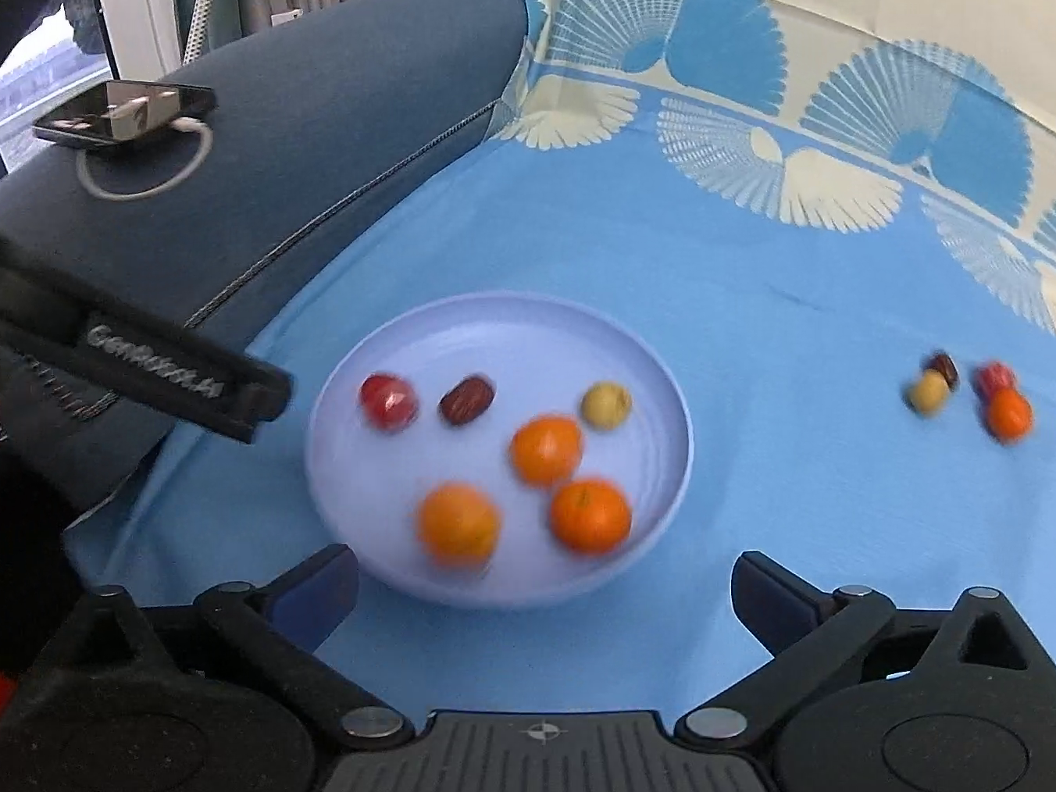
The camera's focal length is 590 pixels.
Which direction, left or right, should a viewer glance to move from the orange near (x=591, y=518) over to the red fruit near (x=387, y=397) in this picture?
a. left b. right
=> a
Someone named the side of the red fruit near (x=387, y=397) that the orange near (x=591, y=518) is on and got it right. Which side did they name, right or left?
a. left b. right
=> b
